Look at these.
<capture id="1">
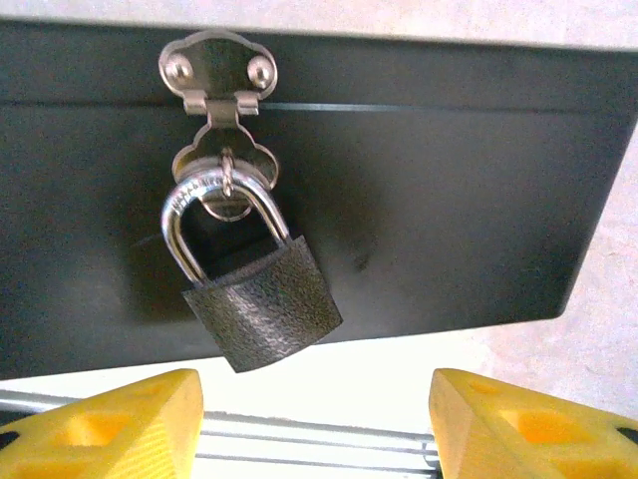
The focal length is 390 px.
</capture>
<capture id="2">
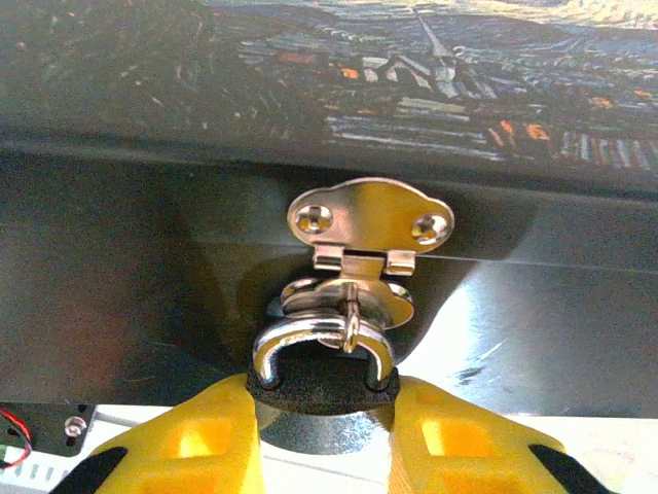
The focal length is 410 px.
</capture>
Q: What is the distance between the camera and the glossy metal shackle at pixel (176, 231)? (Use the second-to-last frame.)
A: It's roughly 3.4 inches from the lens.
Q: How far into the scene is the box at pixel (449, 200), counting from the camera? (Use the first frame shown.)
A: The camera is 4.1 inches from the box at pixel (449, 200).
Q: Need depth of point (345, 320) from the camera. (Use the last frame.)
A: About 2.7 inches from the camera.
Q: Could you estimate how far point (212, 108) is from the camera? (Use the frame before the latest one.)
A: I'd say 3.2 inches.
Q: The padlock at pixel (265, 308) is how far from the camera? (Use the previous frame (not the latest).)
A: About 3.7 inches.
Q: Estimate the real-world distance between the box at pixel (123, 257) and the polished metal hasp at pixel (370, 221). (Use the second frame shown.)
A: Roughly 1.6 inches in a straight line.
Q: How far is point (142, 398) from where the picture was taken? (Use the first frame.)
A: About 2.9 inches from the camera.
